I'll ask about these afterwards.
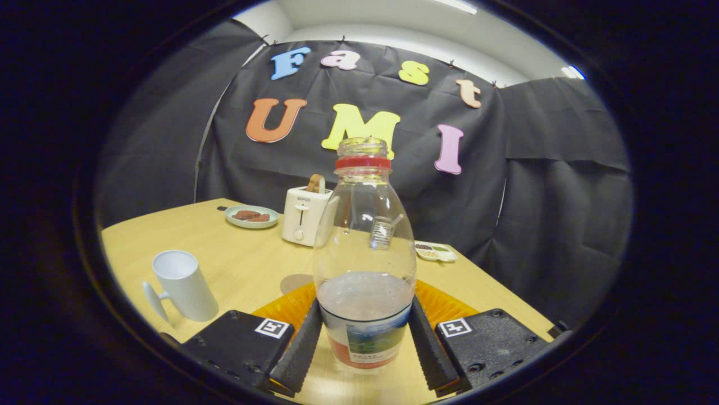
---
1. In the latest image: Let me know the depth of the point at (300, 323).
0.078 metres
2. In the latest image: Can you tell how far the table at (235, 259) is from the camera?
0.296 metres
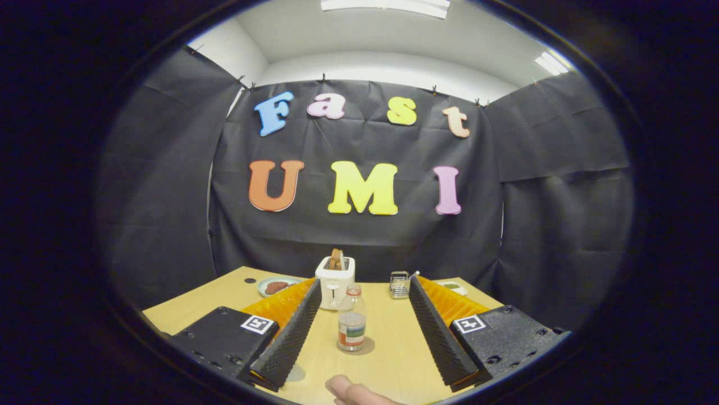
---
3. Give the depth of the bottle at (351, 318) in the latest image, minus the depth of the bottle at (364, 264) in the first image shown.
0.201 metres
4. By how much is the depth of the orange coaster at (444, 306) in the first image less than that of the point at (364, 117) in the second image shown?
0.873 metres
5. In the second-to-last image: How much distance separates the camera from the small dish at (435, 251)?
0.598 metres
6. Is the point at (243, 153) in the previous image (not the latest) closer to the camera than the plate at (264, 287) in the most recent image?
no
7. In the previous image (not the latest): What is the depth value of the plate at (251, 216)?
0.564 metres
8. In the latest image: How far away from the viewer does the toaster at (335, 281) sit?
0.502 metres
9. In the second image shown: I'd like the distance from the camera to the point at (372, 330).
0.392 metres
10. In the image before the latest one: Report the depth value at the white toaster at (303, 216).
0.462 metres
